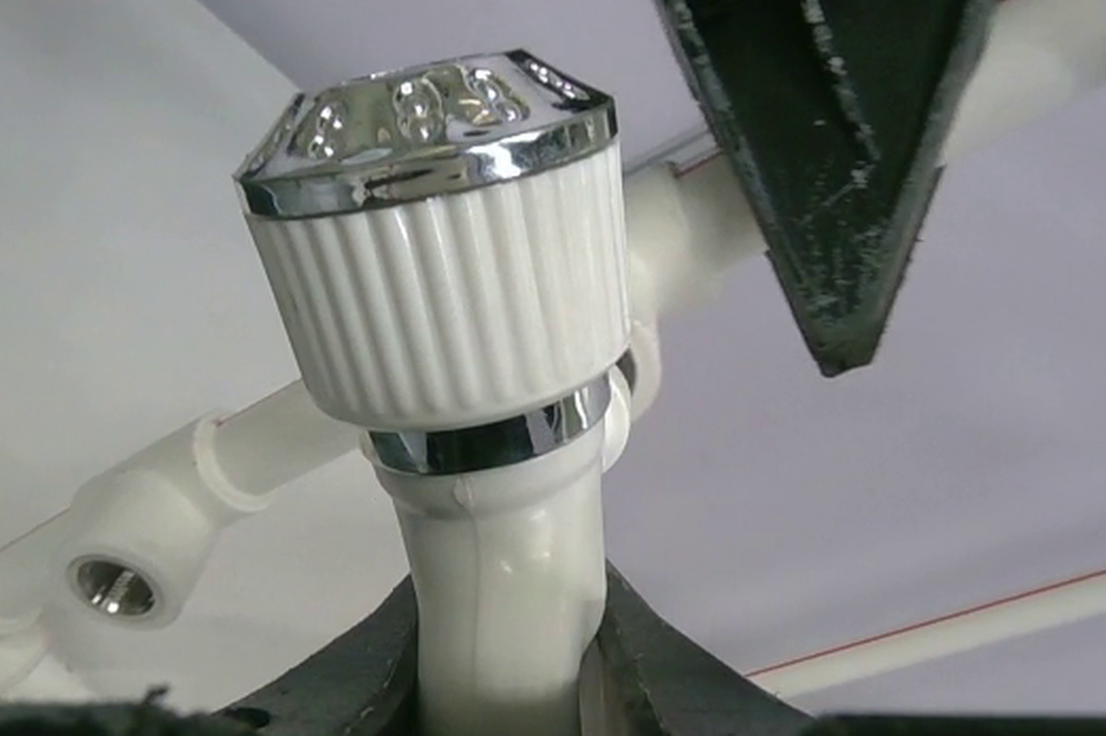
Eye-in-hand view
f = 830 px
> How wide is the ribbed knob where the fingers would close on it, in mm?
39mm
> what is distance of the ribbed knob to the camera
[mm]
79mm
